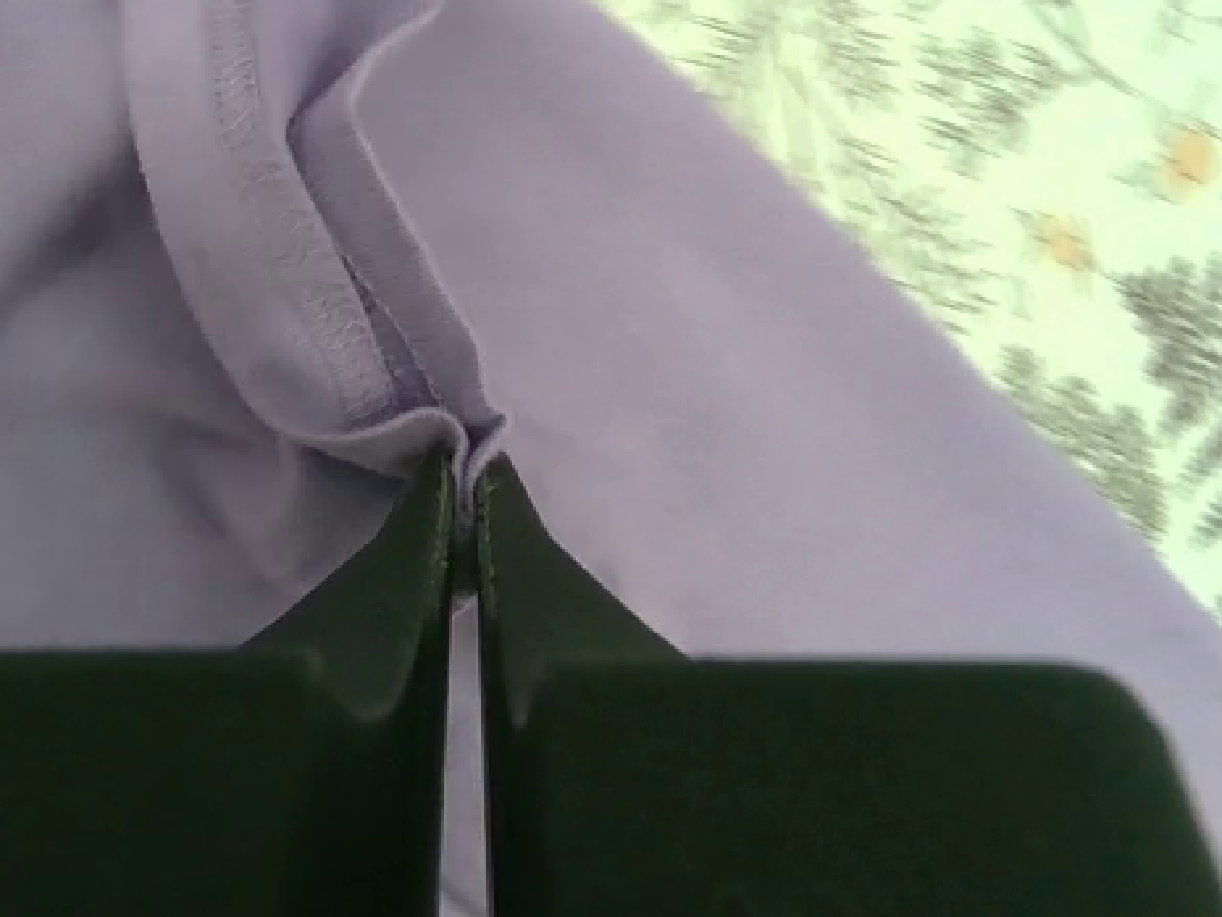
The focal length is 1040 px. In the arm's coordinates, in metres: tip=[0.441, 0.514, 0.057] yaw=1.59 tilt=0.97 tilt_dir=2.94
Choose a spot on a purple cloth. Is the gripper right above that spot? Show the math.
Purple cloth: at (122, 124)
Going straight down, the gripper lands at: (422, 463)
Offset right in the picture ≈ -0.049 m
Offset up in the picture ≈ 0.052 m
Picture right, in the arm's axes = (cos(yaw), sin(yaw)) = (cos(1.59), sin(1.59)) = (-0.019, 1.000)
Picture up, in the arm's axes = (-sin(yaw), cos(yaw)) = (-1.000, -0.019)
Move = offset right × picture right + offset up × picture up = -0.049 × (-0.019, 1.000) + 0.052 × (-1.000, -0.019) = (-0.051, -0.050) m
Goal = tip + move = (0.441, 0.514) + (-0.051, -0.050) = (0.390, 0.464) m
Distance to move = √((-0.051)² + (-0.050)²) = 0.071 m
Lined up (within 0.02 m)? 0.071 ≥ 0.02, so no
